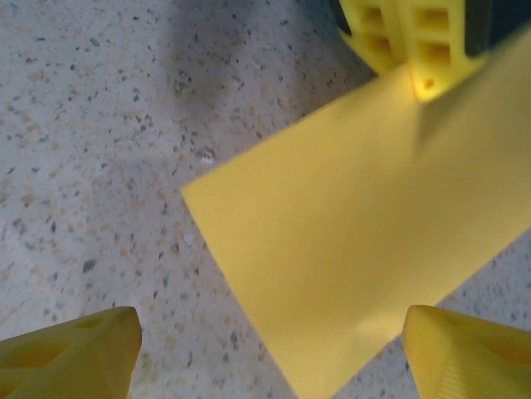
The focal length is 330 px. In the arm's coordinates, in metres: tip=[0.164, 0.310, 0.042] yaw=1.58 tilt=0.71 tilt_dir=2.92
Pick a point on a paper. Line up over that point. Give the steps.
Paper: at (292, 224)
Going straight down, the gripper lands at: (264, 319)
Offset right in the picture: about 0.007 m
Offset up in the picture: about 0.029 m
Picture right, in the arm's axes = (cos(yaw), sin(yaw)) = (cos(1.58), sin(1.58)) = (-0.009, 1.000)
Picture up, in the arm's axes = (-sin(yaw), cos(yaw)) = (-1.000, -0.009)
Move = offset right * picture right + offset up * picture up = 0.007 * (-0.009, 1.000) + 0.029 * (-1.000, -0.009) = (-0.029, 0.007) m
New position = tip + move = (0.164, 0.310) + (-0.029, 0.007) = (0.135, 0.317) m
Distance to move = sqrt((-0.029)^2 + 0.007^2) = 0.030 m
Already lined up (within 0.02 m)? 0.030 >= 0.02, so no
